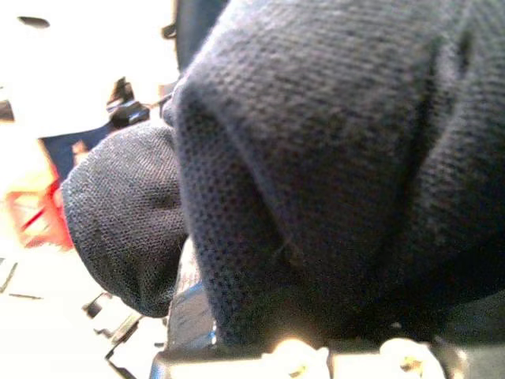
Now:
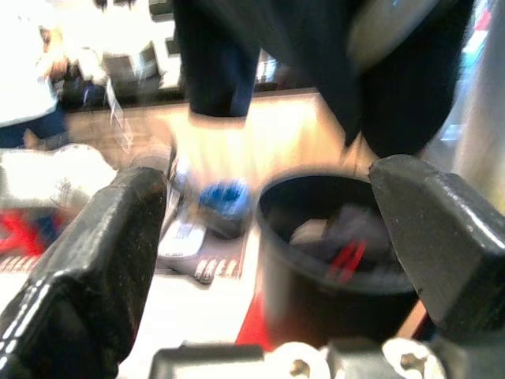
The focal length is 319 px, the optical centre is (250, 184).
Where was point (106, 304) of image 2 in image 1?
on the gripper
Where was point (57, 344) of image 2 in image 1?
on the gripper
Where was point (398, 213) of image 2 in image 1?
on the gripper
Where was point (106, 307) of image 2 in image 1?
on the gripper
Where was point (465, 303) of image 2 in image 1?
on the gripper
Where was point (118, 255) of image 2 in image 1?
on the gripper
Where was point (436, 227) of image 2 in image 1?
on the gripper
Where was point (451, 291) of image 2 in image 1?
on the gripper
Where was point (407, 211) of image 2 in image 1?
on the gripper
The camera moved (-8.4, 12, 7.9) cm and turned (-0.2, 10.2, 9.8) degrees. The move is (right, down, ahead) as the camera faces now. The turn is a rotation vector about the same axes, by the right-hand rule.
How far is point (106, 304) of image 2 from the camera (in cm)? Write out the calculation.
In image 1: it moves with the camera, so can't triangulate
Depth ~ 6.1 cm
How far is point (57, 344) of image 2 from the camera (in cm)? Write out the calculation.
In image 1: it moves with the camera, so can't triangulate
Depth ~ 5.7 cm
